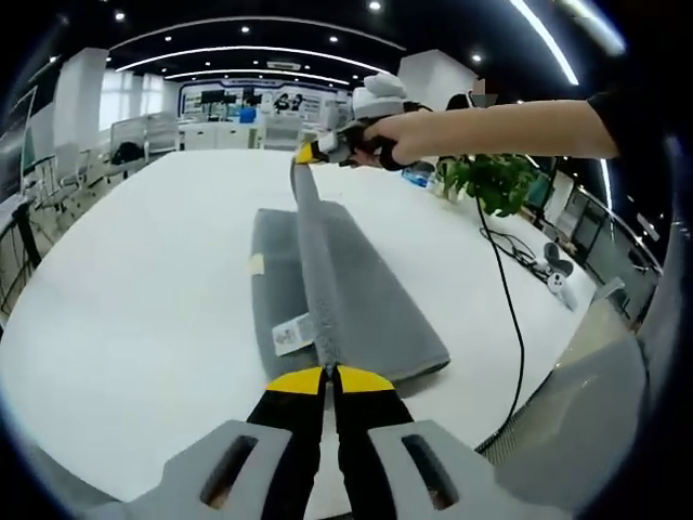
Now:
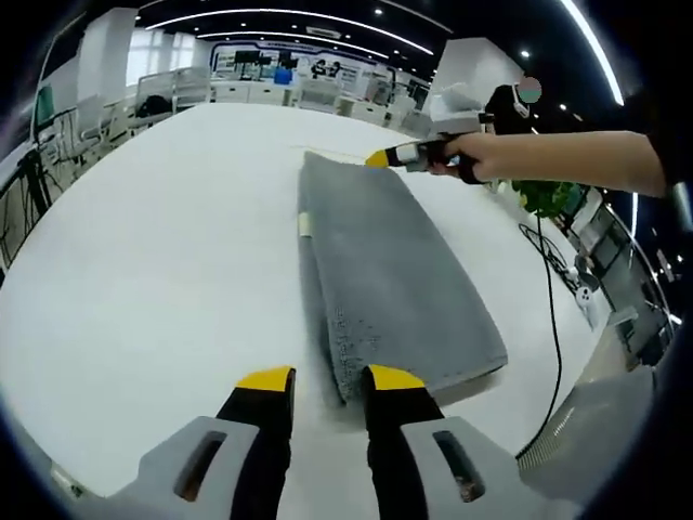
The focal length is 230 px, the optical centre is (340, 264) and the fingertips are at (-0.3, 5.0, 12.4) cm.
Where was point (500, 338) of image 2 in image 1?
[440, 341]
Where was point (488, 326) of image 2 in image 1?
[427, 333]
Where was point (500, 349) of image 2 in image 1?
[439, 350]
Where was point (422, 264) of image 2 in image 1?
[357, 285]
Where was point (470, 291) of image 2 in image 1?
[408, 305]
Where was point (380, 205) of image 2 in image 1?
[322, 239]
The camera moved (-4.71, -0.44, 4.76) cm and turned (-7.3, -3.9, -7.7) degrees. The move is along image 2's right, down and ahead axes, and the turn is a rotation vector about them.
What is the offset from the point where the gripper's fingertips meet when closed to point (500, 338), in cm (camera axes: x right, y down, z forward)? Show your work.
Same point in image 1: (440, 341)
Lens distortion: too large to triangulate
Depth: about 16.7 cm
Right of the camera: about 14.9 cm
Down from the camera: about 6.9 cm
From the fingertips = (right, down, depth) - fingertips = (14.9, 6.9, 16.7) - (-0.3, 5.0, 12.4) = (15.2, 1.9, 4.3) cm
Between the fingers? no
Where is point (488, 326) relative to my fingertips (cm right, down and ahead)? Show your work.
Same point in image 1: (427, 333)
Lens distortion: too large to triangulate
Depth: about 17.6 cm
Right of the camera: about 13.9 cm
Down from the camera: about 5.8 cm
From the fingertips = (right, down, depth) - fingertips = (13.9, 5.8, 17.6) - (-0.3, 5.0, 12.4) = (14.2, 0.8, 5.2) cm
Between the fingers? no
